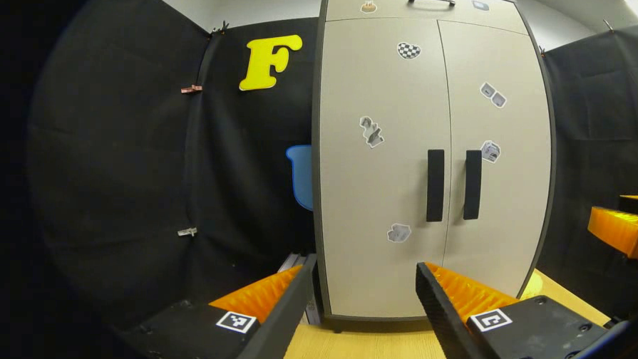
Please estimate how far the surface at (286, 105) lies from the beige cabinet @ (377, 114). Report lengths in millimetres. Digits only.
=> 632
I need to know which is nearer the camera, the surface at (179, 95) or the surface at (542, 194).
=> surface at (542, 194)
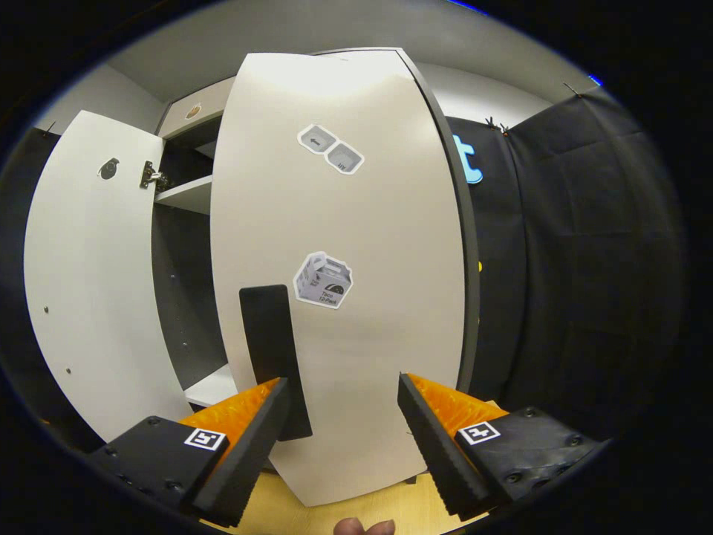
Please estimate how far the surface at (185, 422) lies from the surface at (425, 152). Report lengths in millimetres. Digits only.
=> 342
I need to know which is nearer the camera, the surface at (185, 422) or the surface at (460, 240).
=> surface at (185, 422)
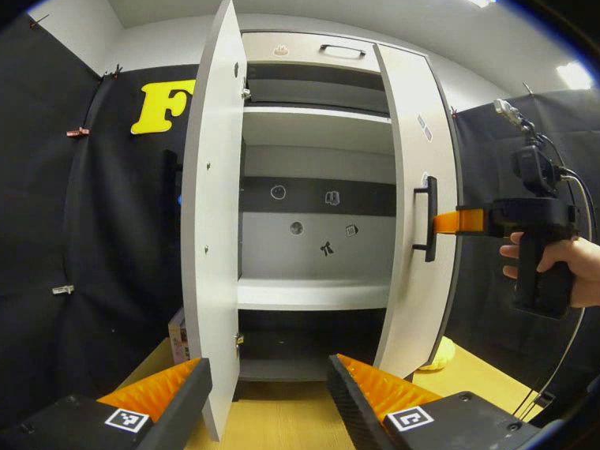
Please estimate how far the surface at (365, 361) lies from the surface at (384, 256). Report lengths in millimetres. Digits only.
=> 392
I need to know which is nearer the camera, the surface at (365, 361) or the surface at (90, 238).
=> surface at (365, 361)
